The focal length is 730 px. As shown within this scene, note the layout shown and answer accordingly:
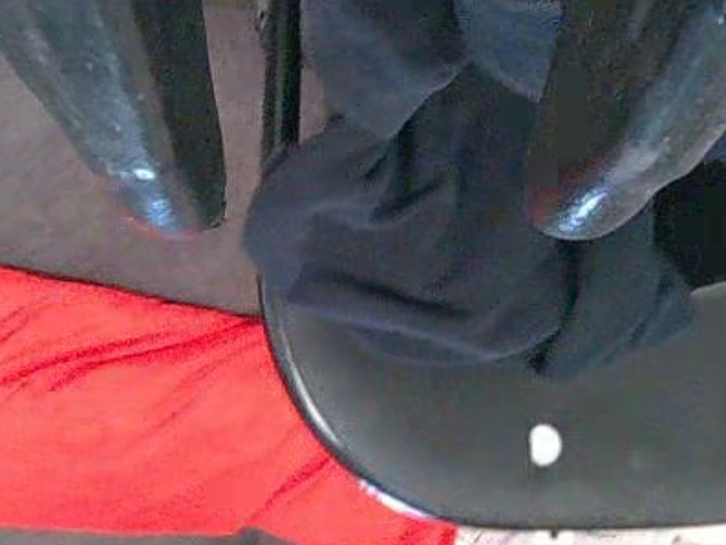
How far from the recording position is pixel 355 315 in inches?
11.60

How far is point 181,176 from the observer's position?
81 millimetres

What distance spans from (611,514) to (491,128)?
24.4cm

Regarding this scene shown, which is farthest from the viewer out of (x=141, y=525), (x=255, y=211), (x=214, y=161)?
(x=141, y=525)

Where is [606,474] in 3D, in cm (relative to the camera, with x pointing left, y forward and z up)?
(-13.6, 40.3, -11.4)

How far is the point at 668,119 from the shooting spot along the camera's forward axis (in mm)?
69

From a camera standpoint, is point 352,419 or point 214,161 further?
point 352,419

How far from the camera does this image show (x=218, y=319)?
64.9cm

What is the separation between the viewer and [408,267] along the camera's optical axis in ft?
0.961

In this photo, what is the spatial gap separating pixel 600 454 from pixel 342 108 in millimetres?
268

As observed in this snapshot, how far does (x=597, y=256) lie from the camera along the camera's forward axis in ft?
1.050

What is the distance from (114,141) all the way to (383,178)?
0.188 m

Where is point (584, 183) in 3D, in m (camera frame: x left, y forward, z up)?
(-0.026, 0.087, 0.011)

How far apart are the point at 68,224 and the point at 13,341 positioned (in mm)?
109

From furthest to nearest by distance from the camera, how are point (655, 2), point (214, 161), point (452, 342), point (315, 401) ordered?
point (315, 401) > point (452, 342) > point (214, 161) > point (655, 2)

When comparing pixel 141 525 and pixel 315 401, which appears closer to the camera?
pixel 315 401

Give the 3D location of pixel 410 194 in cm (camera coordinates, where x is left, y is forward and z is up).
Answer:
(-1.8, 27.2, 2.9)

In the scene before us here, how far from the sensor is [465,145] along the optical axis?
11.04 inches

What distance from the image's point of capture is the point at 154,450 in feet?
2.189

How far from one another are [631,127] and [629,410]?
37.1 cm

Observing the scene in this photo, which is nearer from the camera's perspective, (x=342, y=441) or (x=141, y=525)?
(x=342, y=441)

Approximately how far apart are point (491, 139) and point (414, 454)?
176 mm

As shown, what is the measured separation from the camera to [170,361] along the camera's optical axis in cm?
63.4
